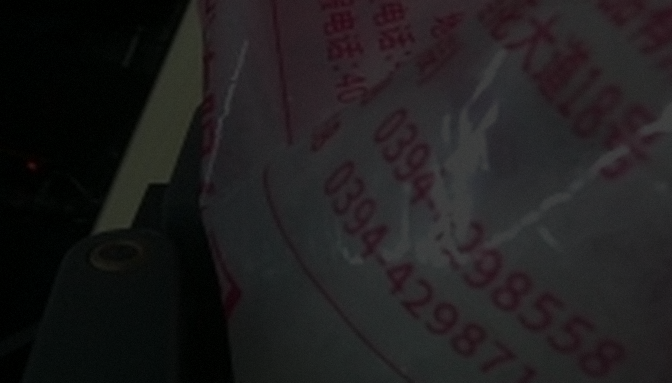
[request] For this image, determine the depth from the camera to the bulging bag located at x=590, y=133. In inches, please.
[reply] 2.2 inches
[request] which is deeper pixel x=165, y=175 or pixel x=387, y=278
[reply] Pixel x=165, y=175
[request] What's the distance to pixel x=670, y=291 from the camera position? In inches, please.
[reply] 2.1 inches
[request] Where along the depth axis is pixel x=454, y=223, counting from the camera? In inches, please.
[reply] 2.4 inches
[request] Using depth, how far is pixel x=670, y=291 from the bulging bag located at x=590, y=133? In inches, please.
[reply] 0.5 inches
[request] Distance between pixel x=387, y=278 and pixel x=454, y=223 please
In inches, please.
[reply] 0.3 inches
